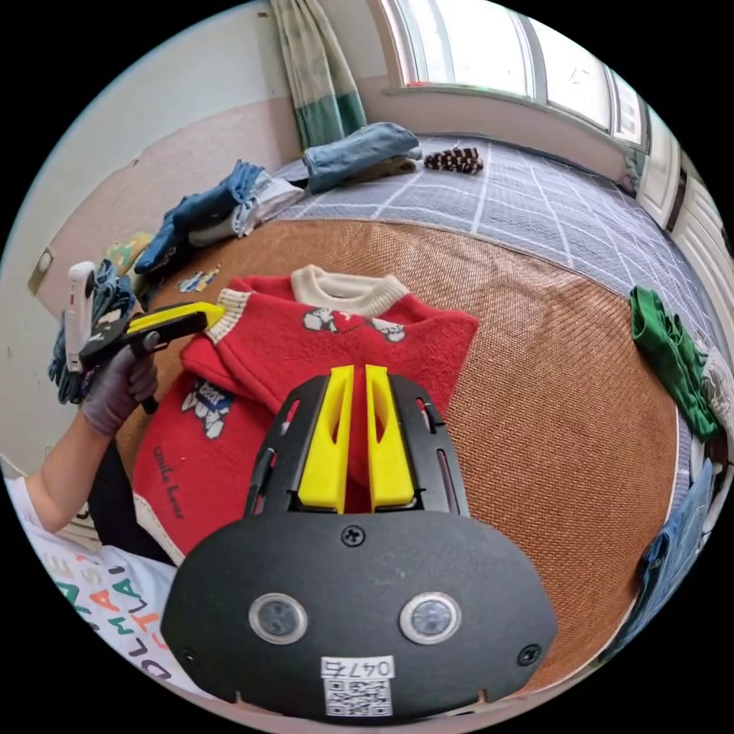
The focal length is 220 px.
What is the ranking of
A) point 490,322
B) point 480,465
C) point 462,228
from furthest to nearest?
point 462,228, point 490,322, point 480,465

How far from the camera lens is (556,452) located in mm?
189

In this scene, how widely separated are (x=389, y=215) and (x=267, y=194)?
0.439m

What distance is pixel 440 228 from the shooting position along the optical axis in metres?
0.380

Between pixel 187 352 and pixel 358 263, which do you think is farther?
pixel 358 263

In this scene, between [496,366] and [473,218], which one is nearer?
[496,366]

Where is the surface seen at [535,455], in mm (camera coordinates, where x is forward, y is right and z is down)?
(195, 193, 93)

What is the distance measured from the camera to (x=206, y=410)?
260mm

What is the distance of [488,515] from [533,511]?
58 mm

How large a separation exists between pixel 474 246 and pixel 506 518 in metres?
0.441

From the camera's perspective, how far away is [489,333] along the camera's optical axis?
0.881 feet

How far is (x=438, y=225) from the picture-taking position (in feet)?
1.265

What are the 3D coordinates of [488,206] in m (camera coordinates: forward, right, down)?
(0.414, 0.320, -0.442)

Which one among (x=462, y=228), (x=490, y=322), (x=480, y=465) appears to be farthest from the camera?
(x=462, y=228)

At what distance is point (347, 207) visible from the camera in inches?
18.43

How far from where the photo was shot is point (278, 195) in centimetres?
49.9

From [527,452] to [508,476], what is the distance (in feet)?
0.125

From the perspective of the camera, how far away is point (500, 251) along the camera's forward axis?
1.101 feet

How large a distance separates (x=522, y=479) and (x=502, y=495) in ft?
0.096

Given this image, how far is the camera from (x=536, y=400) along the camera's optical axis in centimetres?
22.1

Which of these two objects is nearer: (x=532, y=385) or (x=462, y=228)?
(x=532, y=385)

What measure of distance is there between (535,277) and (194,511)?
2.159ft

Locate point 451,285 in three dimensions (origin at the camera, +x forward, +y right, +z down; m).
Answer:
(0.312, 0.133, -0.140)
